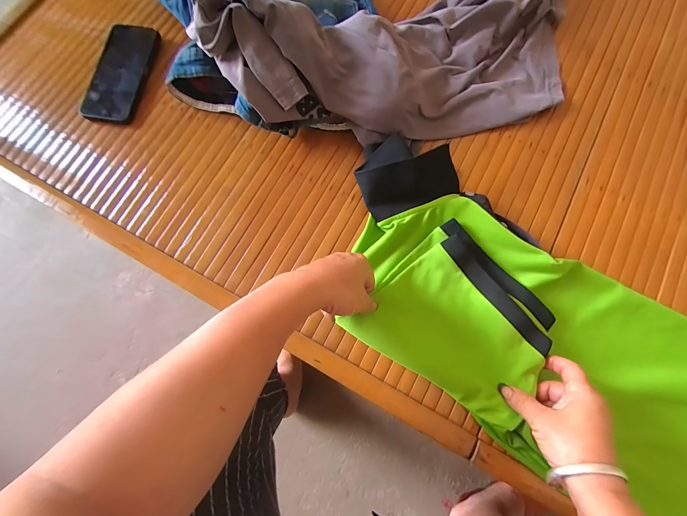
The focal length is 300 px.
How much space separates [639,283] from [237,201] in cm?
53.0

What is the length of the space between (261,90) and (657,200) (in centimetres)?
53.3

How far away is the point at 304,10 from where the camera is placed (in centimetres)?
36.4

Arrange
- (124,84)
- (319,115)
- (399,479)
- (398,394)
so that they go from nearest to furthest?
(398,394), (319,115), (124,84), (399,479)

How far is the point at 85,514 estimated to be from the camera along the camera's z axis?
0.495 feet

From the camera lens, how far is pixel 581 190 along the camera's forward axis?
0.405 meters

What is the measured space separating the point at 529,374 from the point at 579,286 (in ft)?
0.433

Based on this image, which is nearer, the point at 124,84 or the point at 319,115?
the point at 319,115

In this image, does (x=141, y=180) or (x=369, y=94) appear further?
(x=141, y=180)

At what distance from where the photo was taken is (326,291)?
264 mm

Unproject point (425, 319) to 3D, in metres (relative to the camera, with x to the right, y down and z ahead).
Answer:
(0.097, 0.073, 0.356)

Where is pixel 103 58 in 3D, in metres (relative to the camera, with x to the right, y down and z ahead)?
(-0.373, -0.310, 0.466)

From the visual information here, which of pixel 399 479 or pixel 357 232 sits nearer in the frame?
pixel 357 232

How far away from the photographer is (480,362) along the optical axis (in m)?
0.335

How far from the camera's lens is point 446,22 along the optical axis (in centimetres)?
42.9

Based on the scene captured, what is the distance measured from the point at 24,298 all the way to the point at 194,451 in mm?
886

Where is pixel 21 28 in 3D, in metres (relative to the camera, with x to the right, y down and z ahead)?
(-0.516, -0.367, 0.481)

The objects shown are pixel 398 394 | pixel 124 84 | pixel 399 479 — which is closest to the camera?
pixel 398 394

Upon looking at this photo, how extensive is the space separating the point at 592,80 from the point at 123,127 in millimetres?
698

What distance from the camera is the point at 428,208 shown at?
38.5 cm

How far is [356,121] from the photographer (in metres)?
0.396

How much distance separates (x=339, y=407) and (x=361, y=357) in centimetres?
33.2

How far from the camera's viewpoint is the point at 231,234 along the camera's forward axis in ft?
1.331
